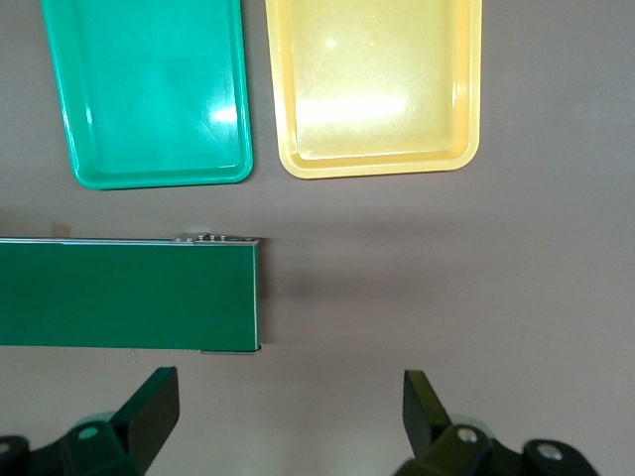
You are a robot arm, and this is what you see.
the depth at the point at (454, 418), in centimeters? 61.4 cm
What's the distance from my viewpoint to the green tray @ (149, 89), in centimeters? 52.4 cm
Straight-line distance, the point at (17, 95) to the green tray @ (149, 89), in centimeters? 18.7 cm
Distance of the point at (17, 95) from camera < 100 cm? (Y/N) Y
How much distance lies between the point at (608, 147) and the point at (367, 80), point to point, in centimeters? 34.4 cm
